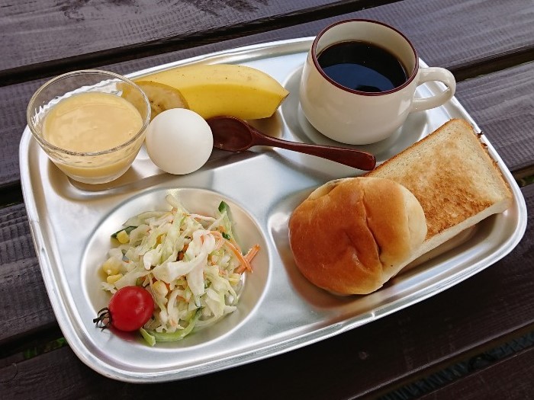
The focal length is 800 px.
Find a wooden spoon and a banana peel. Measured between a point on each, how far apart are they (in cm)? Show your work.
Wooden spoon: pixel (251, 136), depth ≈ 61.3 cm
Banana peel: pixel (217, 90), depth ≈ 60.1 cm
Difference across the image ≈ 4.2 cm
Depth difference = 61.3 - 60.1 = 1.2 cm
Straight-line distance = √(difference across the image² + depth difference²) = √(4.2² + 1.2²) = 4.4 cm
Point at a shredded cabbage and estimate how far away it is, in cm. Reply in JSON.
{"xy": [180, 267], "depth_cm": 53.9}
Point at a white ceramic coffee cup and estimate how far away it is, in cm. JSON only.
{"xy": [366, 106], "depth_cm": 58.3}
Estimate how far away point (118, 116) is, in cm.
59.1
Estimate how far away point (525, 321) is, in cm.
58.0
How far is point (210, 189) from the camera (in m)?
0.597
